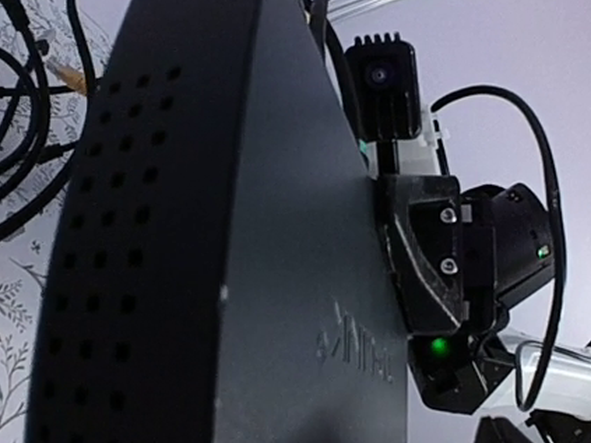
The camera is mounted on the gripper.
[request] Checking: how far is point (x=386, y=207) from my camera right now?
[A] 133 millimeters
[B] 68 millimeters
[reply] [A] 133 millimeters
[request] Point (x=42, y=48) — depth?
[A] 1444 millimeters
[B] 788 millimeters
[C] 430 millimeters
[reply] [C] 430 millimeters
[request] Along the optical axis, what's the offset from point (x=203, y=407) to point (x=66, y=144)?
[A] 744 millimeters
[B] 379 millimeters
[reply] [B] 379 millimeters
[request] Say whether point (x=401, y=190) is located less than 310 millimeters from the camera that shot this.
[A] Yes
[B] No
[reply] [A] Yes
